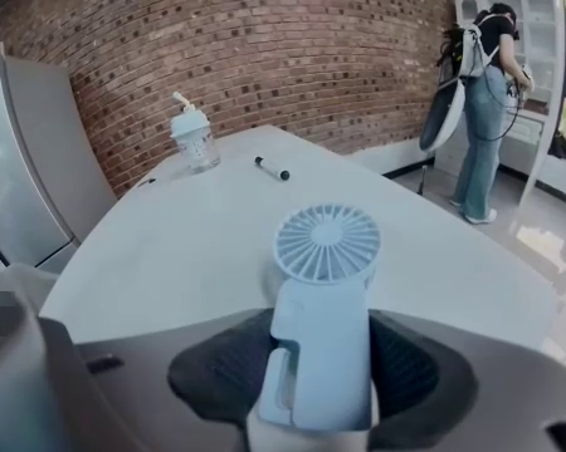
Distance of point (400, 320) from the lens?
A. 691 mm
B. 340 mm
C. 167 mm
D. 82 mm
D. 82 mm
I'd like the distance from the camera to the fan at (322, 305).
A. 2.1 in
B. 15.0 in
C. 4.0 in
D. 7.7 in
C. 4.0 in
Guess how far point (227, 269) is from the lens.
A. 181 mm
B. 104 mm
A. 181 mm
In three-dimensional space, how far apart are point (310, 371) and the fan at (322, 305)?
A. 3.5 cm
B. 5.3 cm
A. 3.5 cm
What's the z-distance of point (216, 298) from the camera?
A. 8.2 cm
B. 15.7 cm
B. 15.7 cm
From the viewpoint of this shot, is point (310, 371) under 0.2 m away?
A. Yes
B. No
A. Yes
